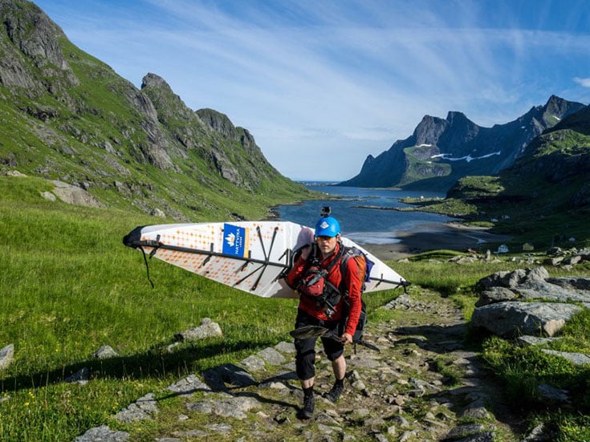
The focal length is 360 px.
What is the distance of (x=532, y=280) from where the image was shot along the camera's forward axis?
15.5 meters

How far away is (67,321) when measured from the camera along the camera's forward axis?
450 inches

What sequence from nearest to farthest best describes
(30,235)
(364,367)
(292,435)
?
1. (292,435)
2. (364,367)
3. (30,235)

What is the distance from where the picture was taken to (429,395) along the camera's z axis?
752 centimetres

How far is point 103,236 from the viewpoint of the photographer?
2029 cm

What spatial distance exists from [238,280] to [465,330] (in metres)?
7.56

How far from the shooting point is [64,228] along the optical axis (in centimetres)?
2001

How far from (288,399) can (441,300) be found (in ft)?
46.9

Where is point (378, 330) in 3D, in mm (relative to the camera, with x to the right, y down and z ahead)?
(2895, 3832, 12741)

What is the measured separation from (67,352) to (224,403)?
6.12m

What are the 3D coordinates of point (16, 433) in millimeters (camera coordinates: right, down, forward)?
(-3574, 2729, 4617)

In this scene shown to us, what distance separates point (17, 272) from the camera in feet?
45.6

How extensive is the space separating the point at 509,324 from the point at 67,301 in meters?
13.8

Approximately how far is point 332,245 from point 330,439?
10.7 ft

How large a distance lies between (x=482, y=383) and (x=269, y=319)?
8.42 metres

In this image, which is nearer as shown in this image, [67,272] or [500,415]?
[500,415]

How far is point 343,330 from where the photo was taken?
7.13m

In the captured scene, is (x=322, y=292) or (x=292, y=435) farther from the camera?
(x=322, y=292)

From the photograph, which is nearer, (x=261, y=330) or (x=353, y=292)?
(x=353, y=292)

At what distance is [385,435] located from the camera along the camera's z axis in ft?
19.3

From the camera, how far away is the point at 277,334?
11.6 m

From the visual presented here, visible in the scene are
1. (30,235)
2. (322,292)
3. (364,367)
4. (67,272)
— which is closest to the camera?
(322,292)

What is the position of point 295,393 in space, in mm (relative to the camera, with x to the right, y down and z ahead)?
(10, 3502, 7403)
